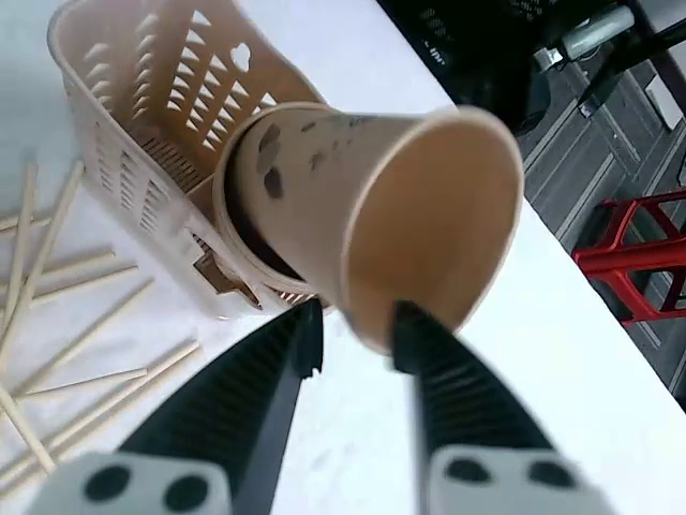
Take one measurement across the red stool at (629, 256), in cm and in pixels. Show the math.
Actual span ~ 44.8 cm
Endpoints: (629, 201), (629, 322)
Span in the image = 322 - 201 = 121 px
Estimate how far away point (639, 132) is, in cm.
197.3
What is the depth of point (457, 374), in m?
0.105
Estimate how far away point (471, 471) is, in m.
0.076
